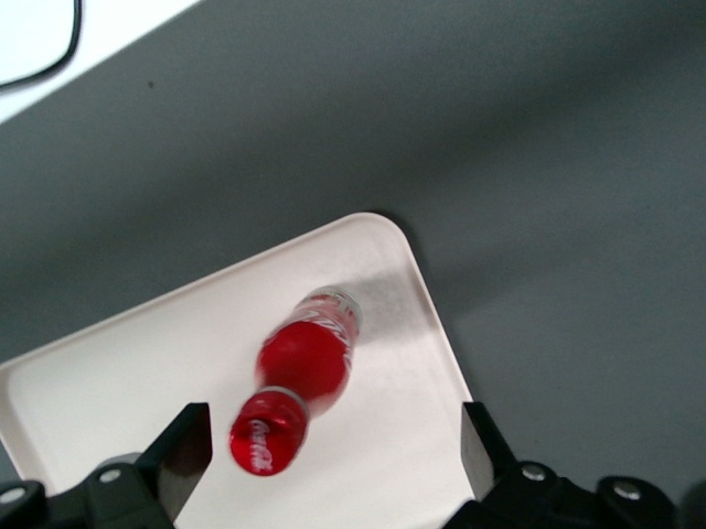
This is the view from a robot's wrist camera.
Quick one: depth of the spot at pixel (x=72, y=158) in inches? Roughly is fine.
13
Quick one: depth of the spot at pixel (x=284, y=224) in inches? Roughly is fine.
13
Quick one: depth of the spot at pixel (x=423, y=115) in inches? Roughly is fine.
12
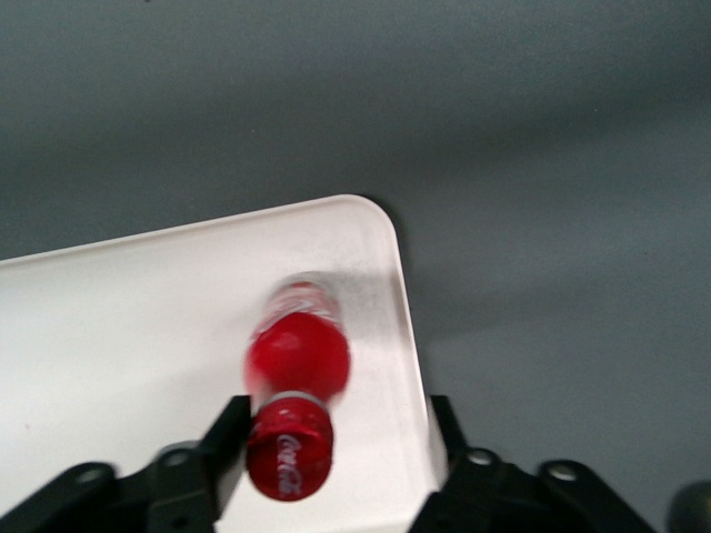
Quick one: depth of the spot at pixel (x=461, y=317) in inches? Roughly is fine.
12
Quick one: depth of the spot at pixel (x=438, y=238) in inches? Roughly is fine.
12
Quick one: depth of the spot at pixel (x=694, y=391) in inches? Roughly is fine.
12
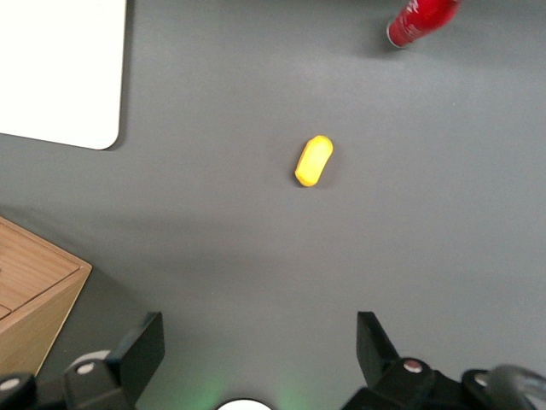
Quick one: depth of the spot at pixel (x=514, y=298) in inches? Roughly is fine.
24
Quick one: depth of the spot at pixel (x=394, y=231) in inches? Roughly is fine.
23
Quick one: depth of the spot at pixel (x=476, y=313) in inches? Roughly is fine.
24
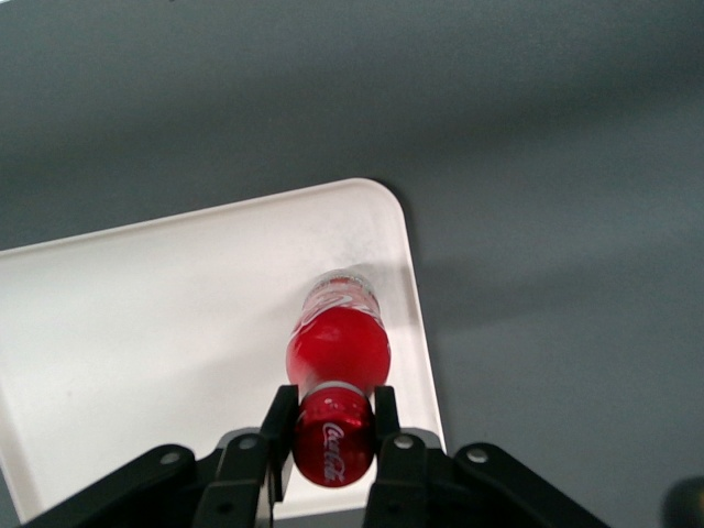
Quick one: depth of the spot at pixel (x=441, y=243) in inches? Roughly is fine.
13
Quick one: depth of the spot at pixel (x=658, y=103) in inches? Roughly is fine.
12
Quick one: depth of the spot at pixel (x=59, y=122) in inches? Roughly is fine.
12
